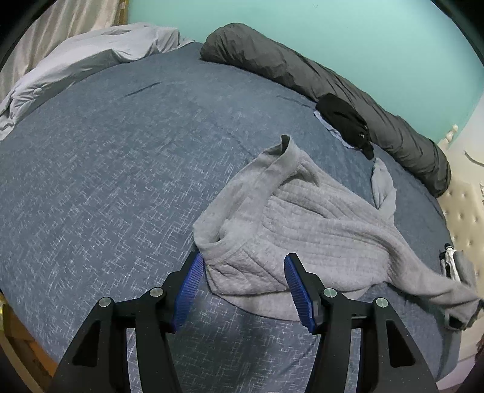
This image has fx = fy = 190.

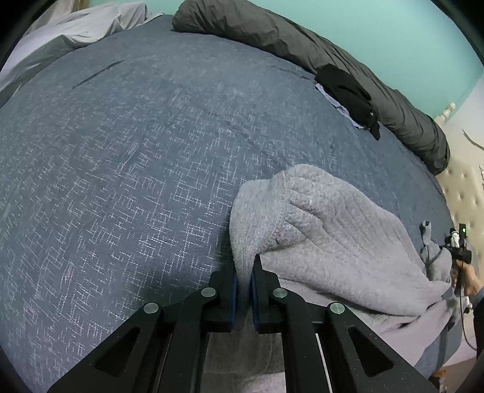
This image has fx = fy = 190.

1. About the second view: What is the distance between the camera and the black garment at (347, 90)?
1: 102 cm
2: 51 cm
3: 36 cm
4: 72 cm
2: 51 cm
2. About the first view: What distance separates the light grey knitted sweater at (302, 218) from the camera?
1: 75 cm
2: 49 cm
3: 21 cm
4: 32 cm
4: 32 cm
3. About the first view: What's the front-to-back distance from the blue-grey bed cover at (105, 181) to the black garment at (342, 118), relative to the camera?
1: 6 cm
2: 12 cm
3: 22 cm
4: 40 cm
4: 40 cm
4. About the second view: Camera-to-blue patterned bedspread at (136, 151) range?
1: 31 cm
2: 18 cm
2: 18 cm
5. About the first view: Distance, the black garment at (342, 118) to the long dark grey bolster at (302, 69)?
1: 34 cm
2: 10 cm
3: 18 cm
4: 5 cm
1: 34 cm
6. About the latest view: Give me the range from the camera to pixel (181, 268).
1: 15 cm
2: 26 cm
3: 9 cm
1: 15 cm
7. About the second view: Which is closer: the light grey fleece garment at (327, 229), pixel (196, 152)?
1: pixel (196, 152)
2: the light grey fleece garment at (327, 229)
2: the light grey fleece garment at (327, 229)
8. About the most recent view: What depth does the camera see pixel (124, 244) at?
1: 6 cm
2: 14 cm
2: 14 cm
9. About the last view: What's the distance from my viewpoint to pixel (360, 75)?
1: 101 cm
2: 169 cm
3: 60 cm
3: 60 cm
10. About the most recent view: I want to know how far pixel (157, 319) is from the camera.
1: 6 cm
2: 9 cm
1: 6 cm
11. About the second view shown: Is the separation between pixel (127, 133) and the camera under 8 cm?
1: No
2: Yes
1: No
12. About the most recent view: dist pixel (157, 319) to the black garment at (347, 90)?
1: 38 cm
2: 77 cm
2: 77 cm
